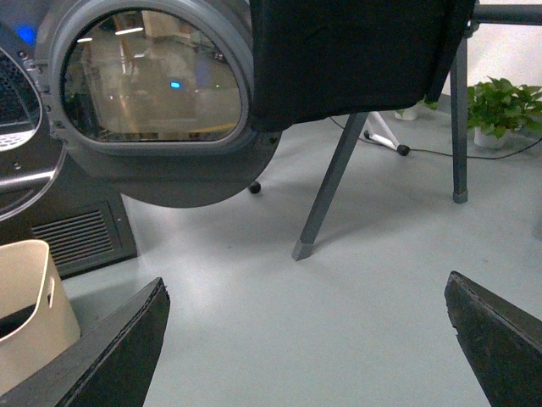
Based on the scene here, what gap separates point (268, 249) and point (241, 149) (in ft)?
1.164

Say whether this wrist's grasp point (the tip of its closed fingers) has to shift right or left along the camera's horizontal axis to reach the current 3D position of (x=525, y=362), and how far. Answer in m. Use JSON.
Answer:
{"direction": "right", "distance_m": 0.046}

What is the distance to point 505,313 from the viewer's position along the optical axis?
0.078 metres

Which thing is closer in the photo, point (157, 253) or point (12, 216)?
point (12, 216)

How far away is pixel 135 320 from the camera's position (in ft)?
0.260

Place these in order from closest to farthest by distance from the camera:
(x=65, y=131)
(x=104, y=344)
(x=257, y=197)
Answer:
(x=104, y=344), (x=65, y=131), (x=257, y=197)

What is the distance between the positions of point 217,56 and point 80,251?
24.49 inches

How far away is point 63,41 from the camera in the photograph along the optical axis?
1.893 ft

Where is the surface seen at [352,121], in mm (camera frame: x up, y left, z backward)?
(203, -192, -794)

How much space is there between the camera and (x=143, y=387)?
0.085 meters

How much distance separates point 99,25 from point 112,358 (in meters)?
0.672

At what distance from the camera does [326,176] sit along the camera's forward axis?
89.6 cm

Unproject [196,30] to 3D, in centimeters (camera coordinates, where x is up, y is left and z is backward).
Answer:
(31.1, 13.1, -59.0)

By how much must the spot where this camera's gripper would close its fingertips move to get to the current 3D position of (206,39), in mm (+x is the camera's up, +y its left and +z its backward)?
(324, 125, -501)

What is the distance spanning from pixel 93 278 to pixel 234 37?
715 millimetres

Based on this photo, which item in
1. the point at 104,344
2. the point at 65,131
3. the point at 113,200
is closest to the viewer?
the point at 104,344

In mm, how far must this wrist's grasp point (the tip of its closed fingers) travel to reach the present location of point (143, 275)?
893

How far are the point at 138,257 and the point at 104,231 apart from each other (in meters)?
0.122

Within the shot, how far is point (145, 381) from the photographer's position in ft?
0.280

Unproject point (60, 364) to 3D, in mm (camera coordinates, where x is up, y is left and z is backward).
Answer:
(-31, 42, -67)

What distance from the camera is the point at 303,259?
3.045 ft

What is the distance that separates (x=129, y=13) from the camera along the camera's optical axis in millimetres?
574

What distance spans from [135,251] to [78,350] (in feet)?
3.093

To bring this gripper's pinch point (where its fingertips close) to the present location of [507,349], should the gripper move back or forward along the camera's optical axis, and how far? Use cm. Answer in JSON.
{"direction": "back", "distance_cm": 2.4}

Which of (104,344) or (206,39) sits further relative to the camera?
(206,39)

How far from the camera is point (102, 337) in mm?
73
